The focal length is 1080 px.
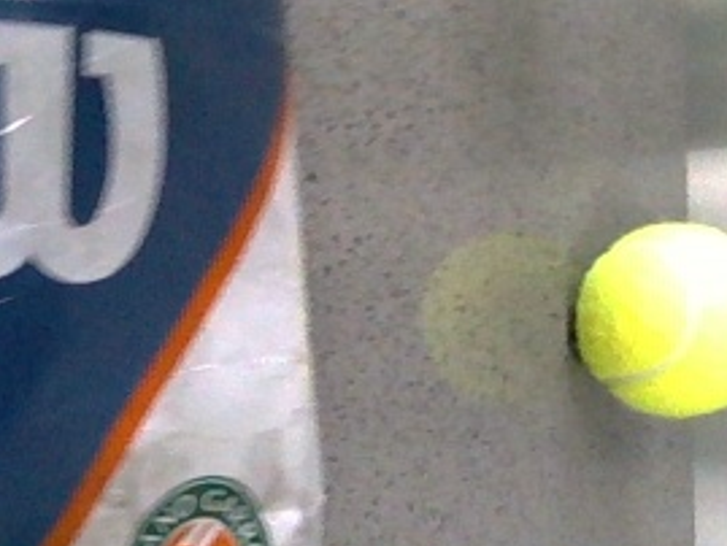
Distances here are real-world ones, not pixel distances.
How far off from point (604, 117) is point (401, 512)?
8.70 inches

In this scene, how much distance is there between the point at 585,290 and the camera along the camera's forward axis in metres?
0.438

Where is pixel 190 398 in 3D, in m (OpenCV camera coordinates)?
(-0.022, 0.016, 0.135)

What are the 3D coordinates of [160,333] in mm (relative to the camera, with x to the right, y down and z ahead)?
(-25, 8, 131)

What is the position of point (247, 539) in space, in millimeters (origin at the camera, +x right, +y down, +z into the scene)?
(-16, 36, 144)

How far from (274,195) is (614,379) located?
0.300 meters

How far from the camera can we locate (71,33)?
120 millimetres

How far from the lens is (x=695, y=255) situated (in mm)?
423

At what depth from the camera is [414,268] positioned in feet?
1.095

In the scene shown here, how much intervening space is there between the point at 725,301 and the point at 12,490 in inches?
13.41

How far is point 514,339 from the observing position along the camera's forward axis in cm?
39.0

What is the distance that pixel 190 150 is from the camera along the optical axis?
0.134 meters

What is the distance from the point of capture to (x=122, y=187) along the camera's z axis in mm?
126

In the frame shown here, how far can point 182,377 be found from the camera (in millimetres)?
134

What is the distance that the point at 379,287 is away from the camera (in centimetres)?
31.6
